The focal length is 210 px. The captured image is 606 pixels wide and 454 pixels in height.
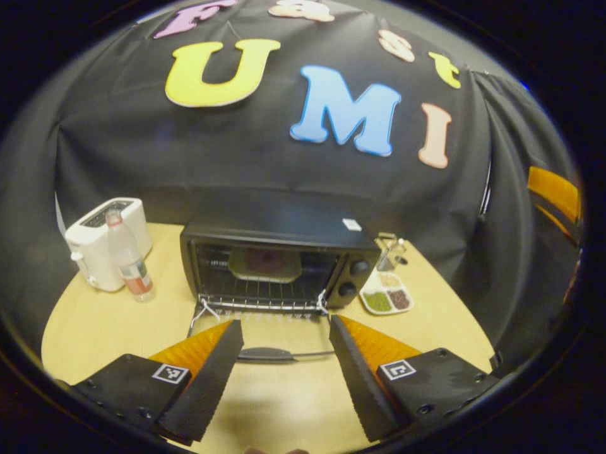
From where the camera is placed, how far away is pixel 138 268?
278mm

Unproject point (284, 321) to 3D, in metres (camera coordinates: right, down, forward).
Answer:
(-0.032, 0.212, 0.356)

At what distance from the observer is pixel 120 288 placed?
297 millimetres

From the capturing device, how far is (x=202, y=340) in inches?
3.78

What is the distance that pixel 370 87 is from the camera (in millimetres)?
492

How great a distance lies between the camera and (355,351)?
0.090 meters

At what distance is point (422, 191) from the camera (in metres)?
0.710

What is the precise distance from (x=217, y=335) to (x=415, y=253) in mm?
801

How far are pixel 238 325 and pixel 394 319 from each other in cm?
41.6

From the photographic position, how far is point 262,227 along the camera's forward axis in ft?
1.084

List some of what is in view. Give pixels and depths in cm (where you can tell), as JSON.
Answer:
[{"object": "electric oven", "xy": [274, 258], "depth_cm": 43.8}, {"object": "bench", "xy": [91, 325]}]

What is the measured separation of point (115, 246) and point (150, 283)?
127 mm

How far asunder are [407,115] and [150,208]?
985 millimetres

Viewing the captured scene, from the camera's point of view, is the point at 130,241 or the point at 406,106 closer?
the point at 130,241

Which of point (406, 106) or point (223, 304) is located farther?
point (406, 106)

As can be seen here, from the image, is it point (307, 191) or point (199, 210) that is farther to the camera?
point (307, 191)

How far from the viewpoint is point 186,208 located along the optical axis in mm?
581

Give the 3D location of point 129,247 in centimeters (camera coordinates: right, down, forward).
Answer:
(-30.2, 4.0, 25.7)
